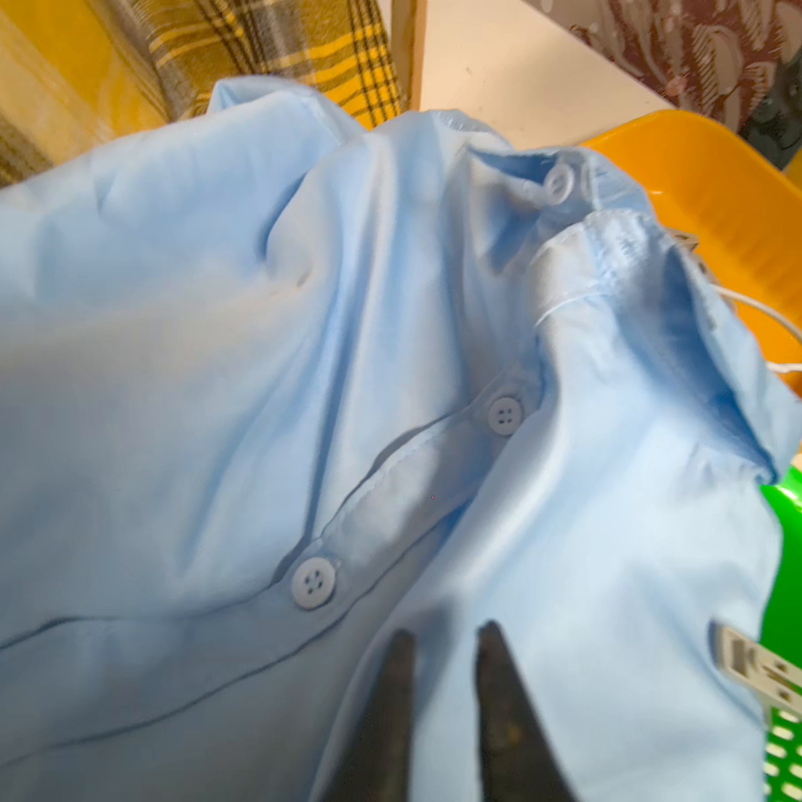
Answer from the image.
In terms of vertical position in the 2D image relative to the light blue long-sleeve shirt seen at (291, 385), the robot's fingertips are further down.
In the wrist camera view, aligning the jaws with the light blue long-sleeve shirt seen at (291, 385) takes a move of 50 millimetres to the left and 21 millimetres up.
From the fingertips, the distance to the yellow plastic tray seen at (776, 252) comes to 391 millimetres.
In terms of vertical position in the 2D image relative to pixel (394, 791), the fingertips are further up.
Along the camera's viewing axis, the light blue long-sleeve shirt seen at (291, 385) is 153 millimetres out.
